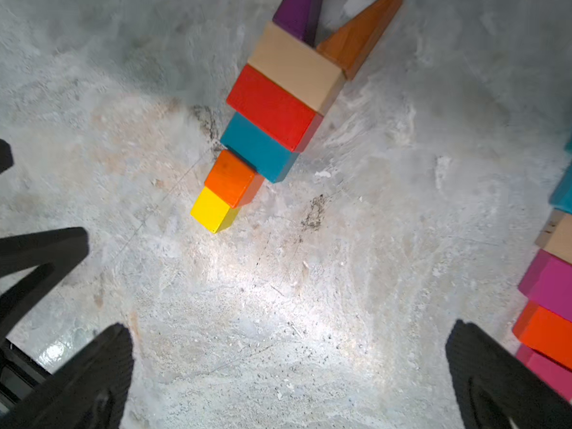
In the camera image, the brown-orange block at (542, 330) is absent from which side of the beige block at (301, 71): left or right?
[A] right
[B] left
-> B
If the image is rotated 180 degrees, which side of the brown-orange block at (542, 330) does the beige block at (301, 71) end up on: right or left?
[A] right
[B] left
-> A
